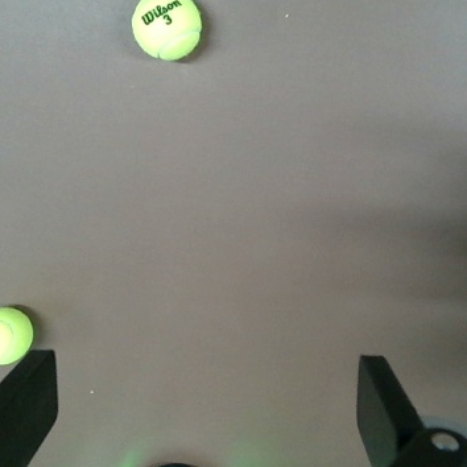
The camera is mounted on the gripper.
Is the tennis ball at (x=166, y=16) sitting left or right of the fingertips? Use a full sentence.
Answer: Relative to the gripper, the tennis ball at (x=166, y=16) is on the left.
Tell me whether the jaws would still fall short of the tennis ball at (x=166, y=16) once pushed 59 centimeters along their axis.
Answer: no
